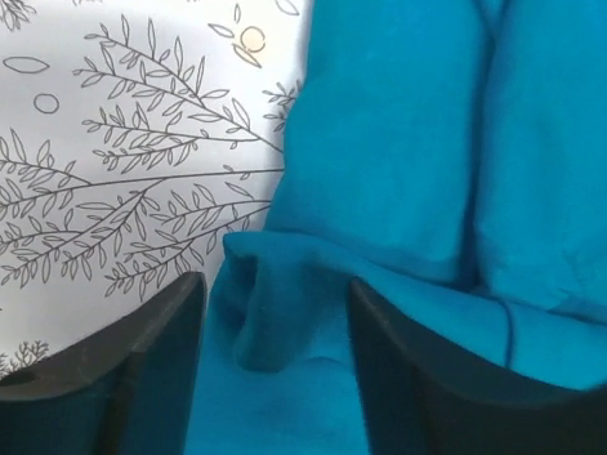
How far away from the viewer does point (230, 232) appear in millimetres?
152

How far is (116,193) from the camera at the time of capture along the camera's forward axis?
0.151 metres

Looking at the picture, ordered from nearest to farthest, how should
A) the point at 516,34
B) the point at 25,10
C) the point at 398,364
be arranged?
the point at 398,364 < the point at 25,10 < the point at 516,34

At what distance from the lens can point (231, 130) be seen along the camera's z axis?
0.156 meters

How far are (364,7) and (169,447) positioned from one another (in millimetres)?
129

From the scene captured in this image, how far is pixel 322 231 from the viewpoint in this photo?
0.523 ft

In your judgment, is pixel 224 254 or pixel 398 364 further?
pixel 224 254

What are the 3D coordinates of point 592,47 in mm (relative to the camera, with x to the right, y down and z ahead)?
(91, -57, 162)

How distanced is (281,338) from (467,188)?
79 mm

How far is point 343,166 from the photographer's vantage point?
0.157 meters

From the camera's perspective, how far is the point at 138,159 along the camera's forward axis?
150mm

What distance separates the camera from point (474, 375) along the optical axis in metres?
0.077

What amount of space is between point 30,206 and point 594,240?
193mm

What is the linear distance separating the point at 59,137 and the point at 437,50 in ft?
0.383

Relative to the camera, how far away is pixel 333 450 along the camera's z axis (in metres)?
0.180

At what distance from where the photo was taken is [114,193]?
15.0 centimetres

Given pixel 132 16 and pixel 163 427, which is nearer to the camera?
pixel 163 427

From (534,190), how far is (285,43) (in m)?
0.093

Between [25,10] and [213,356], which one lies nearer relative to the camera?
[25,10]

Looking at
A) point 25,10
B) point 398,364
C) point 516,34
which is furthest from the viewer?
point 516,34

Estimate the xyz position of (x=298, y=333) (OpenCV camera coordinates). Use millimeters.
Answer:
(-2, 32, 155)

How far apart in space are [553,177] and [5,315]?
18.1 centimetres

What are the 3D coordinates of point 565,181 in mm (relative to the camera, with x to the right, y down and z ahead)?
(87, -16, 172)
